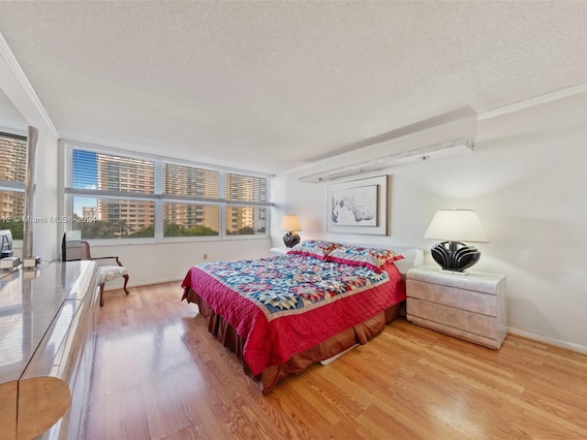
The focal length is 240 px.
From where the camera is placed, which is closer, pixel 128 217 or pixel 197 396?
pixel 197 396

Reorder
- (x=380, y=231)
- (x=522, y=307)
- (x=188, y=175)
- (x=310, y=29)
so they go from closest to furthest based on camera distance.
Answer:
(x=310, y=29)
(x=522, y=307)
(x=380, y=231)
(x=188, y=175)

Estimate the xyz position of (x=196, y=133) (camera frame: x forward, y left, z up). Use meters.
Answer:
(3.27, 1.33, 1.18)

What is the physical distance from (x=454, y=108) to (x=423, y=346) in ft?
7.95

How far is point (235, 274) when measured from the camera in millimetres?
2662

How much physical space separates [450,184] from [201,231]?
4356 millimetres

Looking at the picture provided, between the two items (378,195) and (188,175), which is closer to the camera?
(378,195)

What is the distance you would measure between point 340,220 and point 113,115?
3.39 metres

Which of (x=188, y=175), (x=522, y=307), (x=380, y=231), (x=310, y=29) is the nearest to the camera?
(x=310, y=29)

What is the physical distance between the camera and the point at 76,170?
12.0 ft

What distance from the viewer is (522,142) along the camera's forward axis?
2.37m

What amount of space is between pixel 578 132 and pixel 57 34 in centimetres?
414

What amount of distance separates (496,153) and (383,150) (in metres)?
1.33

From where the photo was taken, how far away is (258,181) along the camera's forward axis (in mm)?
5871

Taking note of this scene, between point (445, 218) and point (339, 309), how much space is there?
151 cm

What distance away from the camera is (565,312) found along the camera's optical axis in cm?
216

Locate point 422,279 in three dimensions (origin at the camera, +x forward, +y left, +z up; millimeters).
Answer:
(2586, -1399, -648)

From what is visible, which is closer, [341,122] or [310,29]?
[310,29]

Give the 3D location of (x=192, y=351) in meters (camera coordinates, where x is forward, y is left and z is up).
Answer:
(2.13, 0.90, -1.18)

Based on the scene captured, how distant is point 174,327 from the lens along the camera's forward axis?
2573 millimetres

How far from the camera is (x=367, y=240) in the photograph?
3716mm

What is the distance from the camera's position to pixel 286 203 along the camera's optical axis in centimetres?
548

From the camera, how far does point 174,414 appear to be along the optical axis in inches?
57.3
